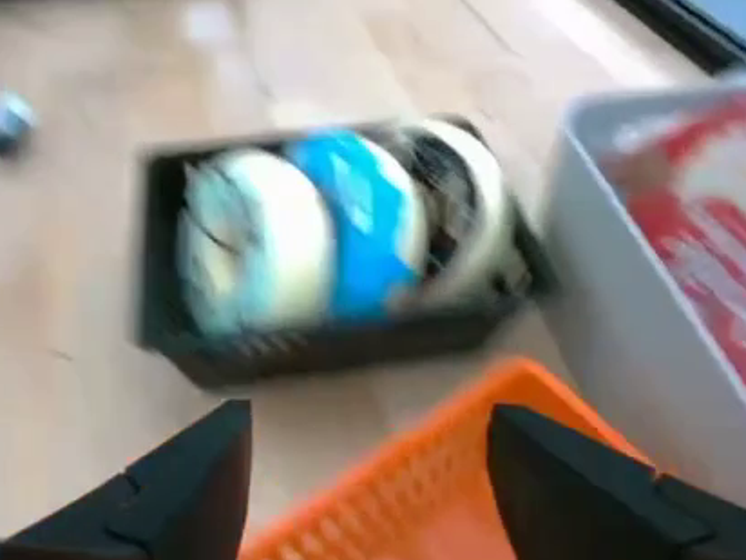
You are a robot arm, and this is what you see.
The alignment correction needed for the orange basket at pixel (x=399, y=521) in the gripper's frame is 18 mm right and 73 mm down.
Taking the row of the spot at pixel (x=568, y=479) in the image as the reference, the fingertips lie above it.
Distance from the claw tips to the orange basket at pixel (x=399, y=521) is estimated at 98 mm.
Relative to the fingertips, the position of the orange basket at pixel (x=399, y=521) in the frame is lower.
